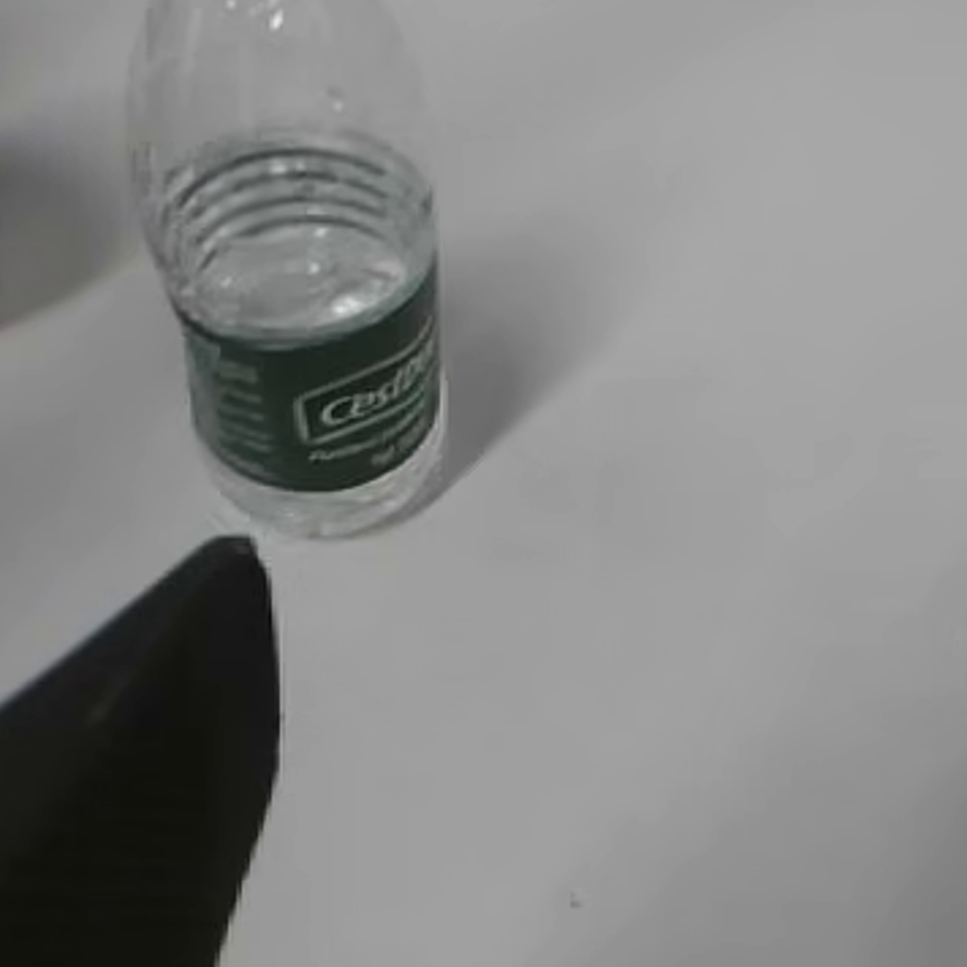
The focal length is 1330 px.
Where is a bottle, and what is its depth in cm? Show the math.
Location: (275, 107)
Opposite edges: (133, 175), (418, 138)
Span in the image = sqrt((418 - 133)^2 + (175 - 138)^2) = 287 px
True span: about 5.3 cm
Depth = focal length * true span / span in the image = 1330 * 5.3 / 287 = 24.6 cm
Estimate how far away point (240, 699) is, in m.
0.108
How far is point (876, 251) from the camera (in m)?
0.408
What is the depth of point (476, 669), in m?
0.304
